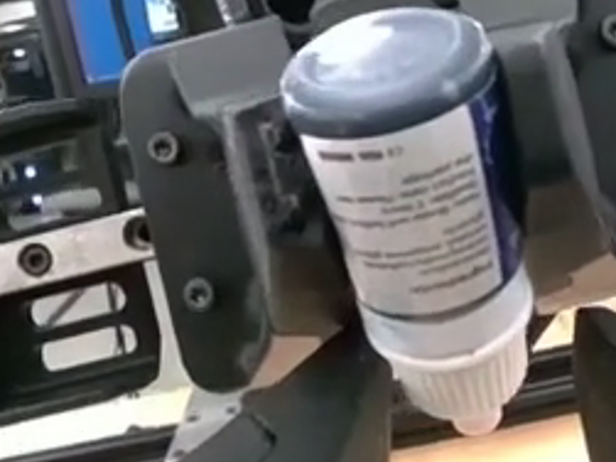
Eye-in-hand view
For this image, determine the depth of the spot at (386, 318). A rough figure will do.
The range from the camera to the spot at (386, 318) is 4 inches.

Would you say the spot at (148, 448) or the spot at (305, 396) is farther from the camera?
Comparing how far the spot at (148, 448) and the spot at (305, 396) are from the camera, the farther is the spot at (148, 448).

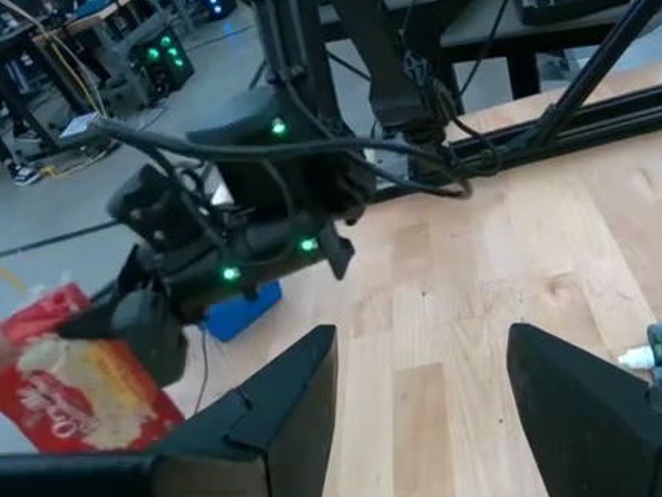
For this image, determine the depth of the spot at (480, 351). A rough figure will do.
The range from the camera to the spot at (480, 351) is 17 inches.

Would you say the spot at (116, 491) or the spot at (36, 263) is farther from the camera?
Comparing how far the spot at (116, 491) and the spot at (36, 263) are from the camera, the farther is the spot at (36, 263).

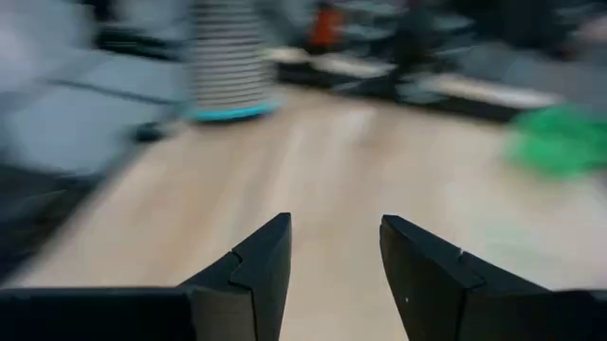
For this image, determine the depth of the spot at (547, 144). A rough figure will do.
The range from the camera to the spot at (547, 144) is 18 inches.

Would you say the spot at (262, 37) or the spot at (511, 271) is farther from the camera?
Comparing how far the spot at (262, 37) and the spot at (511, 271) are from the camera, the farther is the spot at (262, 37).

